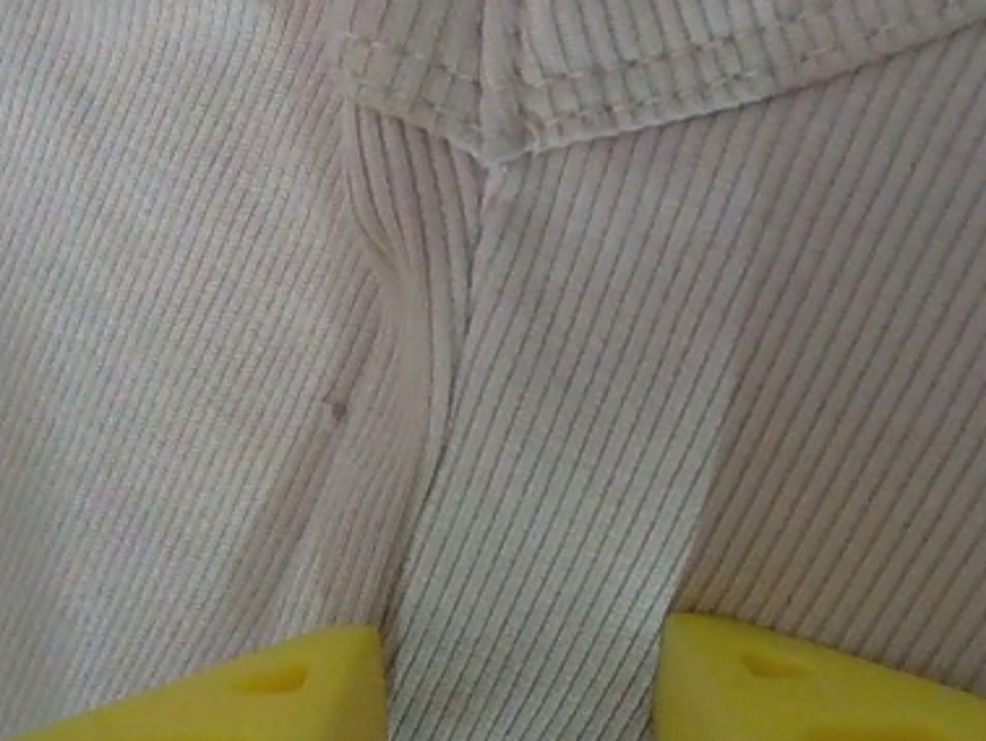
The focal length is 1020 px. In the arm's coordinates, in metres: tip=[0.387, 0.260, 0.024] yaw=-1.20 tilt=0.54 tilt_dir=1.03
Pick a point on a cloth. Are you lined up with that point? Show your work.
Cloth: pixel (509, 163)
Where the gripper would land: (541, 654)
Offset right in the image ≈ -0.002 m
Offset up in the image ≈ 0.047 m
Image right, in the arm's axes = (cos(yaw), sin(yaw)) = (cos(-1.20), sin(-1.20)) = (0.362, -0.932)
Image up, in the arm's axes = (-sin(yaw), cos(yaw)) = (0.932, 0.362)
Move = offset right × image right + offset up × image up = -0.002 × (0.362, -0.932) + 0.047 × (0.932, 0.362) = (0.043, 0.019) m
Target = tip + move = (0.387, 0.260) + (0.043, 0.019) = (0.430, 0.279) m
Distance to move = √(0.043² + 0.019²) = 0.047 m
Lined up (within 0.02 m)? 0.047 ≥ 0.02, so no
